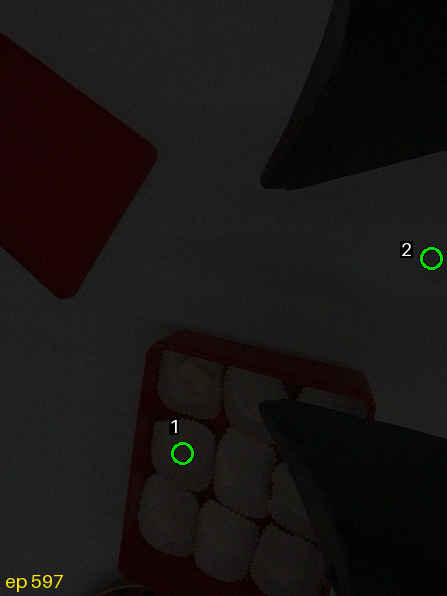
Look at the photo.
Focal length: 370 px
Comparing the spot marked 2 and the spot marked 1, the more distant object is the spot marked 1.
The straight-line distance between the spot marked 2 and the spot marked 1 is 308 mm.
